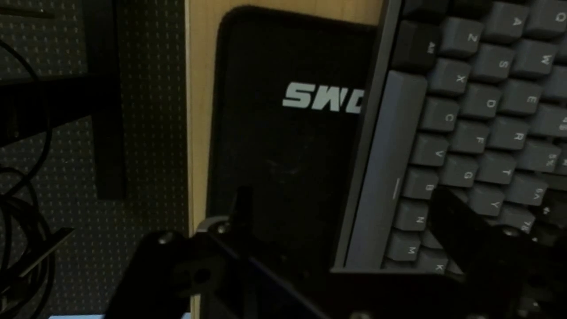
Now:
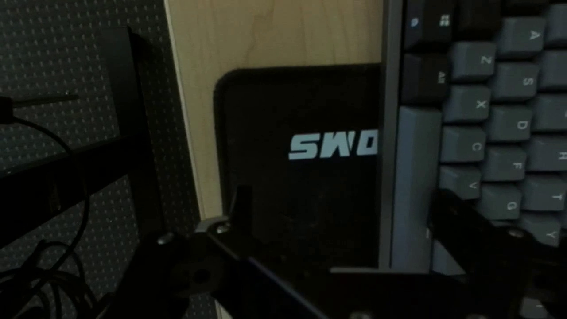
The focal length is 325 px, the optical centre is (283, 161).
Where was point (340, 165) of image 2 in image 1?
[327, 119]
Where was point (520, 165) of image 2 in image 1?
[482, 139]
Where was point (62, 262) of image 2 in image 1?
[16, 190]
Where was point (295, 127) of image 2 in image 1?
[293, 75]
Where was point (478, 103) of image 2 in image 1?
[458, 78]
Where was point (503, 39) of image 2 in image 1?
[490, 21]
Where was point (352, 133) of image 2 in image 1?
[345, 90]
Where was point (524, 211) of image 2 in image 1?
[477, 181]
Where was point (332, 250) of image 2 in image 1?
[306, 196]
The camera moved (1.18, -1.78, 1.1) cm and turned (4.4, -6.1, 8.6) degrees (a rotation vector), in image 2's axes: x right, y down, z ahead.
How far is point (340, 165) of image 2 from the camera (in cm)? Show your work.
Match in image 1: (327, 119)
Lens distortion: small
Corrected for the turn = (327, 119) rotated by (-4.4, 6.1, -8.6) degrees = (357, 135)
Shift in y = 135 - 165 = -30 px
Pixels from centre = 135 - 161 = -26 px
Depth = (focal length * move down - pixels from centre * move ahead) / shift = (325 * (-1.78) - (-26) * 1.1) / (-30) = (-578.5 - (-28.6)) / (-30) = -549.9 / (-30) = 18.3 cm
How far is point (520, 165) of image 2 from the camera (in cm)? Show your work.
Match in image 1: (482, 139)
Lens distortion: small
Corrected for the turn = (482, 139) rotated by (-4.4, 6.1, -8.6) degrees = (527, 129)
Shift in y = 129 - 165 = -36 px
Pixels from centre = 129 - 161 = -32 px
Depth = (focal length * move down - pixels from centre * move ahead) / shift = (325 * (-1.78) - (-32) * 1.1) / (-36) = (-578.5 - (-35.2)) / (-36) = -543.3 / (-36) = 15.1 cm
